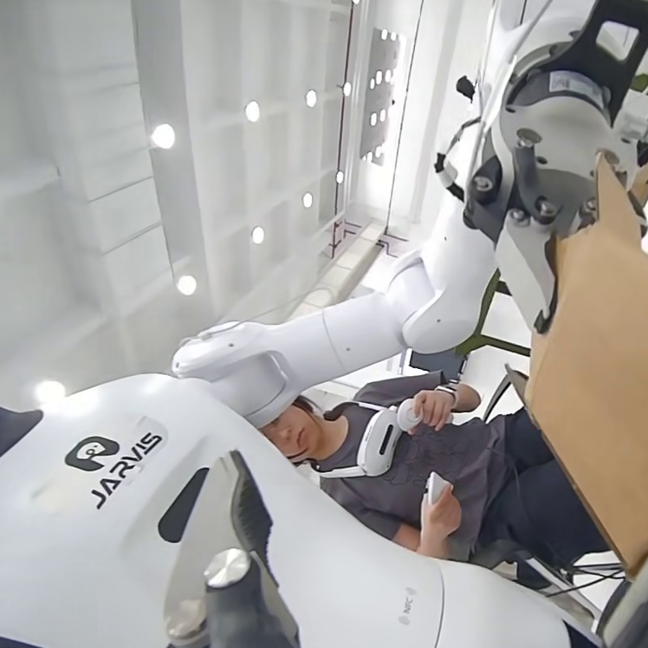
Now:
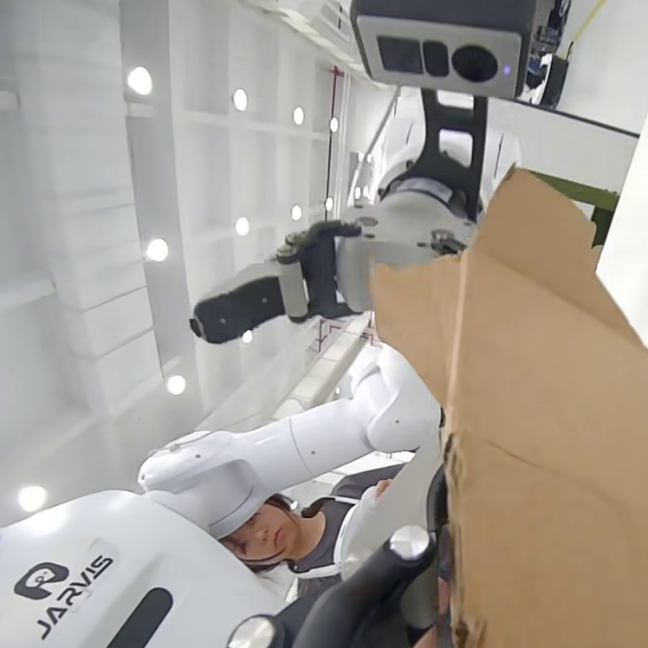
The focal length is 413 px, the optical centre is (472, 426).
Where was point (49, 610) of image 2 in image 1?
[103, 481]
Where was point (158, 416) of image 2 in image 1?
[169, 317]
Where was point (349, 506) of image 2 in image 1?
[373, 412]
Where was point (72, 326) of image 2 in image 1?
[79, 216]
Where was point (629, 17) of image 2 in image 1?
out of view
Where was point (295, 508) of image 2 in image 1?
[318, 410]
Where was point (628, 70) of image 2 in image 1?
out of view
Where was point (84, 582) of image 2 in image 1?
[135, 457]
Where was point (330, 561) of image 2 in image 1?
[353, 463]
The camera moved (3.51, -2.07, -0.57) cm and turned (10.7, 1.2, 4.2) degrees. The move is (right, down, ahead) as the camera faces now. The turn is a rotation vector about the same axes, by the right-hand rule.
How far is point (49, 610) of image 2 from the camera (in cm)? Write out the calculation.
Same point in image 1: (103, 481)
Lens distortion: too large to triangulate
Depth by eye ≈ 27.4 cm
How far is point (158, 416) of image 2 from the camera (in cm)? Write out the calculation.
Same point in image 1: (169, 317)
Lens distortion: too large to triangulate
Depth by eye ≈ 481.0 cm
